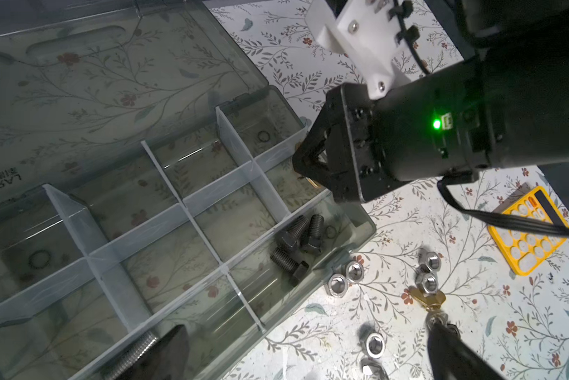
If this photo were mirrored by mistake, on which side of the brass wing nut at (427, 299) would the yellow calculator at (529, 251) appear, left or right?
left
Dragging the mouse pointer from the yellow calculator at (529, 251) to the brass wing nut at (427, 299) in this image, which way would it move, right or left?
left
